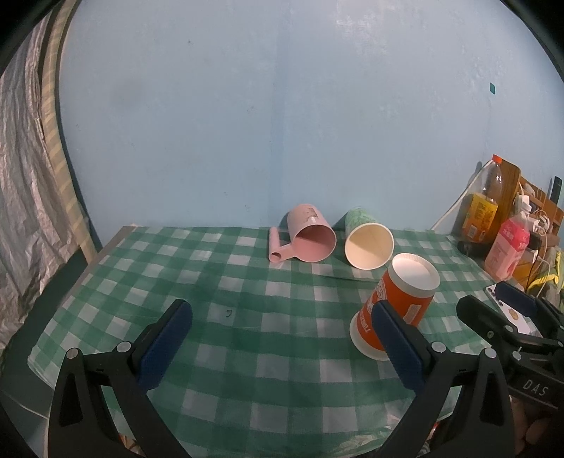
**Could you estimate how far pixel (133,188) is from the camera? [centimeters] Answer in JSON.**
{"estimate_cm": 38.6}

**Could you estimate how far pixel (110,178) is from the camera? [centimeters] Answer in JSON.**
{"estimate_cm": 36.6}

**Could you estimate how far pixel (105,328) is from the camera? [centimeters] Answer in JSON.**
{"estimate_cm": 20.2}

